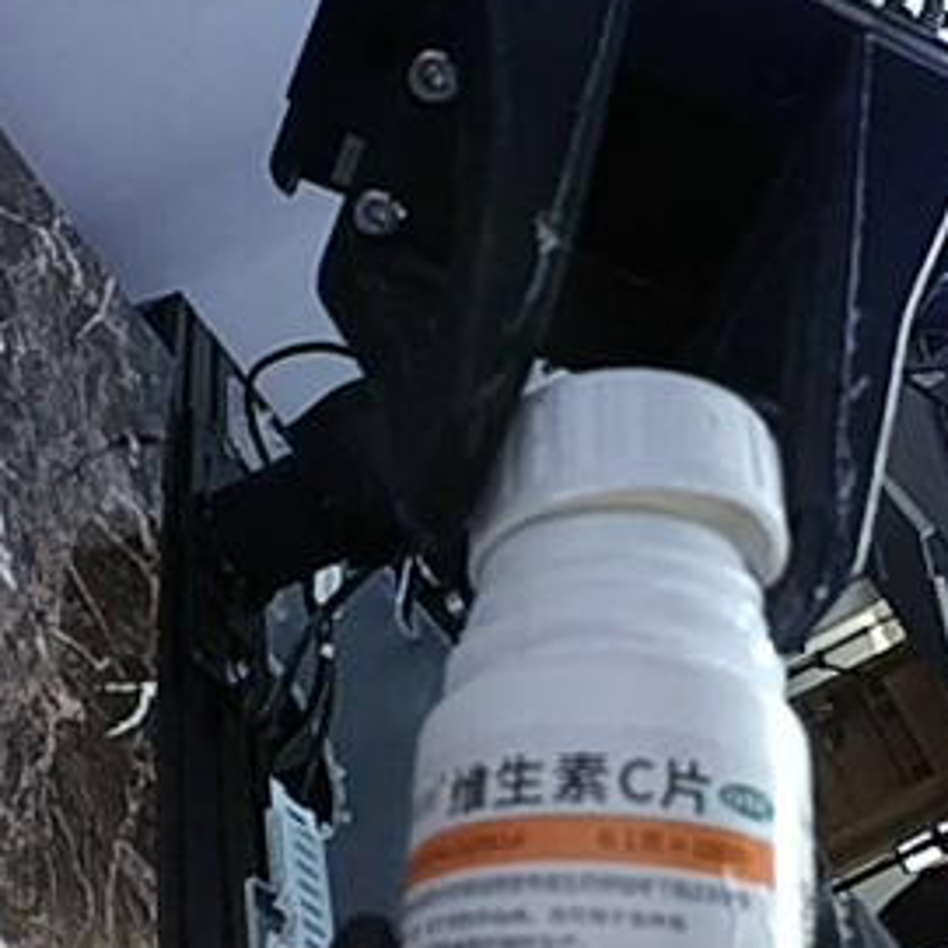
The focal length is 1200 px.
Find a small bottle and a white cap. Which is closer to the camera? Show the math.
Small bottle: pixel (603, 939), depth ~ 7.1 cm
White cap: pixel (603, 439), depth ~ 10.0 cm
Compare the depths: 7.1 < 10.0
Closer: small bottle
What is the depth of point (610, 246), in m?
0.174
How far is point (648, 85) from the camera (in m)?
0.159
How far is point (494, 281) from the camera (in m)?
0.108
